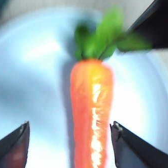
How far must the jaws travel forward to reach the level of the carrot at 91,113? Counting only the direction the gripper points, the carrot at 91,113 is ahead of the jaw tips by 0.075 metres.
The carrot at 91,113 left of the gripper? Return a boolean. False
